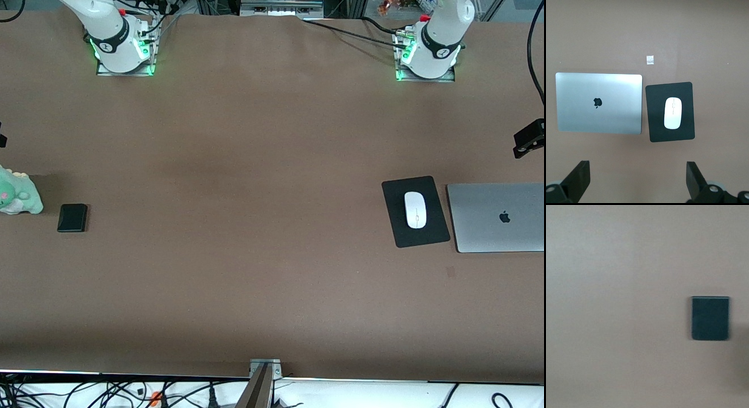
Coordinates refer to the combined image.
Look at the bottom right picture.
Q: Confirm or deny: the small black phone @ [710, 317] is wider than 20cm.
A: No.
Q: Report the depth value at the small black phone @ [710, 317]. In centimetres, please. Number only.
A: 55.8
